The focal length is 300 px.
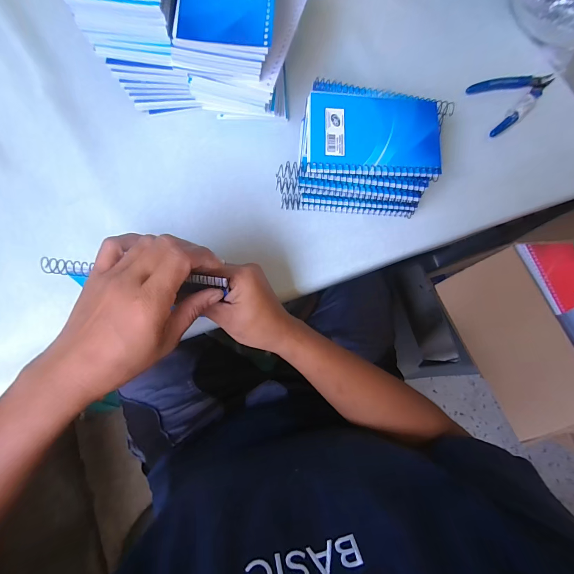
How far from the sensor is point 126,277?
200 millimetres

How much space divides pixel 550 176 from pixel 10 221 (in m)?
0.64

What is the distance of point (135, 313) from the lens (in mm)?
192

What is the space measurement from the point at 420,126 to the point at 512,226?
0.68 m

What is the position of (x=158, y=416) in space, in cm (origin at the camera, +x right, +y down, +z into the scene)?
(-18.5, 18.6, 42.5)

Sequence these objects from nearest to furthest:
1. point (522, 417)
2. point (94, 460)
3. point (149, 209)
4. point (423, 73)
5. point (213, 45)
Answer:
point (213, 45), point (149, 209), point (423, 73), point (522, 417), point (94, 460)

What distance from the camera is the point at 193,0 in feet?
0.83

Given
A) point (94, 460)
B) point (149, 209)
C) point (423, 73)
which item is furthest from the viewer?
point (94, 460)

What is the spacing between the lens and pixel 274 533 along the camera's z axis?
0.20 m

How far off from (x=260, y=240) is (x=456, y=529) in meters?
0.29

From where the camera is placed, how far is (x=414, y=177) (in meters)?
0.29

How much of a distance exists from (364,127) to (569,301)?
468 mm

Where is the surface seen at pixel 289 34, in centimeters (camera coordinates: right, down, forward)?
(0.2, -24.8, 29.0)

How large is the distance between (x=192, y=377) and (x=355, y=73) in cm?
47.6

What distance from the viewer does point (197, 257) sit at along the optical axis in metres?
0.21

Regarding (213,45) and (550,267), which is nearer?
(213,45)

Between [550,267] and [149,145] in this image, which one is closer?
[149,145]

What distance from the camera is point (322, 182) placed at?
0.988ft

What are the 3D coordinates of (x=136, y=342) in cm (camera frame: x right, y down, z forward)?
(-10.0, 3.7, 19.5)

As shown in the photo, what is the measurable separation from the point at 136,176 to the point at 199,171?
0.07 metres

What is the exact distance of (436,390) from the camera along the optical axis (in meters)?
1.12

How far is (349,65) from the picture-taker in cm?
37.1
